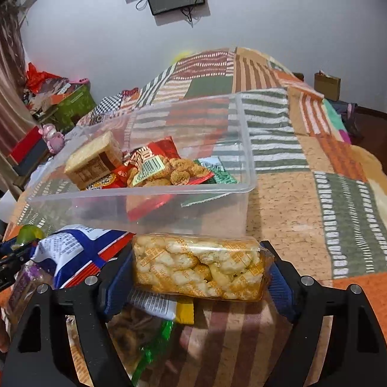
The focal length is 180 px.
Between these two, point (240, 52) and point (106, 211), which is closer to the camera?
point (106, 211)

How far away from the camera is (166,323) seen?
0.10 m

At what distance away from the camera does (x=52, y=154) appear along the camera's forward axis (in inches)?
34.16

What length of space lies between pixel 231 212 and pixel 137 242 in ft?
0.21

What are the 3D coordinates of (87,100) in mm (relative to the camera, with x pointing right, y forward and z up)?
(-1031, 1396, 902)

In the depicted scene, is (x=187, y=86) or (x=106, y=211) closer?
(x=106, y=211)

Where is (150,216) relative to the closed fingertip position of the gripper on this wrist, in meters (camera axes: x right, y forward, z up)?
(-0.038, 0.011, 0.022)

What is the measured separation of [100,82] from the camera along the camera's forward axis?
1.38 m

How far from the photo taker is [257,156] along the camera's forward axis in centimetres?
22.2

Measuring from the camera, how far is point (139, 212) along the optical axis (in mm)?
136

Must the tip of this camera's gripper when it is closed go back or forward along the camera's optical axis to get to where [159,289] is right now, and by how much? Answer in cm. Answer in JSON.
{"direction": "back", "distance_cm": 3.6}

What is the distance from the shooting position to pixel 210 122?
0.787ft

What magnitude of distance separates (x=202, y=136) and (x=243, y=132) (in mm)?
136

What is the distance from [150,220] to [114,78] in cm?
177.7

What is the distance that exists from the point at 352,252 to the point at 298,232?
0.193 ft

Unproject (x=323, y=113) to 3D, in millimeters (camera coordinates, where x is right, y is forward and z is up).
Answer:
(287, 304, 180)

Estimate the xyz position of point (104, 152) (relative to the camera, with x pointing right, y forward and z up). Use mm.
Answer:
(-108, 201, 50)

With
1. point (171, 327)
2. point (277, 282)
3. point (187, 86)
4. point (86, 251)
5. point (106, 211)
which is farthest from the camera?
point (187, 86)

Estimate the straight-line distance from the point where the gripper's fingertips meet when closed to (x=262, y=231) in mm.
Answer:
65

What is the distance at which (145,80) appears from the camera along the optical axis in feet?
4.55

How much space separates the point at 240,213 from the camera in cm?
12.1

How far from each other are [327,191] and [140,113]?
0.837 feet

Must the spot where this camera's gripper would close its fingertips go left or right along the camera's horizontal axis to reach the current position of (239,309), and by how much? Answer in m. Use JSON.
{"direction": "right", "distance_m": 0.029}

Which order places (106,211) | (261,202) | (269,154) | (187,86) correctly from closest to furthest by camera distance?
(106,211) < (261,202) < (269,154) < (187,86)

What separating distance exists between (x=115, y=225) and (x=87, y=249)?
41 millimetres

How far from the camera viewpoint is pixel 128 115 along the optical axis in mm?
238

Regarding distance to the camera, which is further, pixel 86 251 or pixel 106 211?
pixel 106 211
